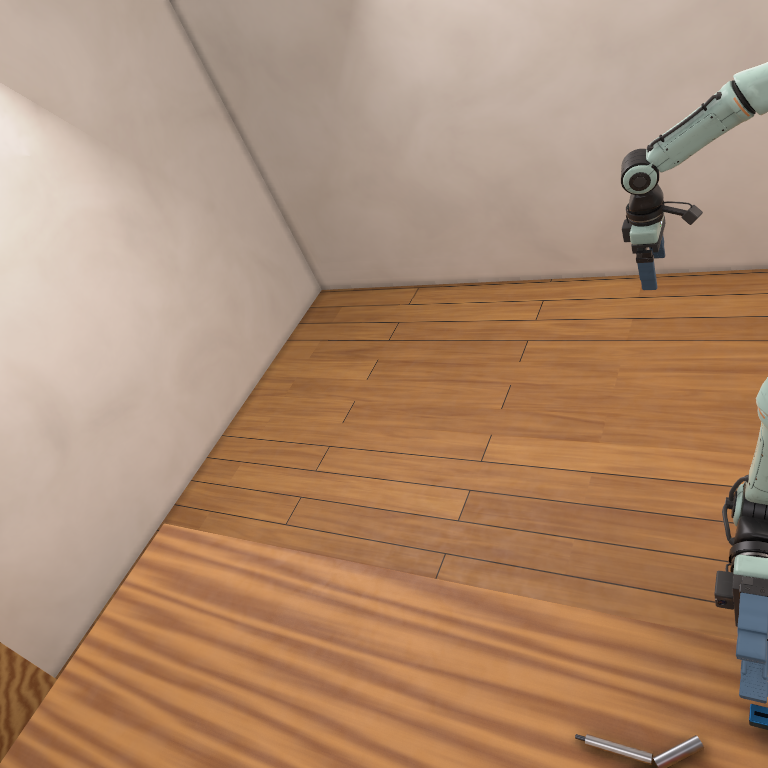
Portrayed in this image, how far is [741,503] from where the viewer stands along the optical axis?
902 millimetres

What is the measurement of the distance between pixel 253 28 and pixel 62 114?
78.5 cm

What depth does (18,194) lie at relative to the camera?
215.8 cm

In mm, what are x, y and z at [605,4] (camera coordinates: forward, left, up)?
(2059, -663, 1136)

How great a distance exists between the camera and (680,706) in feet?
2.883

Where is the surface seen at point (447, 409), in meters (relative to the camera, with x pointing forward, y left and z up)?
(2.557, -0.236, -0.095)

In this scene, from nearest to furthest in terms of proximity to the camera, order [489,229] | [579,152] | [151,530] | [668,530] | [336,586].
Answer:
[336,586] < [668,530] < [579,152] < [151,530] < [489,229]

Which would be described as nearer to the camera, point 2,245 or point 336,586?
point 336,586

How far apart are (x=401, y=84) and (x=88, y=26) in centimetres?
109.1

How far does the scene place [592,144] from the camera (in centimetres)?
239.2

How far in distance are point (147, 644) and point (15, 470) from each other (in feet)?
3.899

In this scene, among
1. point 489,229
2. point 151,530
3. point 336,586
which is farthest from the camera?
point 489,229

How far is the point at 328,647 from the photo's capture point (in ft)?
3.691

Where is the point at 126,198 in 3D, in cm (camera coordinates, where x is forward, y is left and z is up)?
(249.8, 93.5, 67.4)

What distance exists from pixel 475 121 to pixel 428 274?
79.9 centimetres

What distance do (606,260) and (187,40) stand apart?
6.128ft

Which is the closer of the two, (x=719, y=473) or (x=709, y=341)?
(x=719, y=473)

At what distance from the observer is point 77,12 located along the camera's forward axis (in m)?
2.309

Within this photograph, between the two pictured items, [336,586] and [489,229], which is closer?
[336,586]

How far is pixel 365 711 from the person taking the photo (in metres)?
1.025

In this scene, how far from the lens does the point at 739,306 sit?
2394 millimetres

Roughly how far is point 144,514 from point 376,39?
193.3 cm

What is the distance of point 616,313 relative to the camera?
2.595 meters
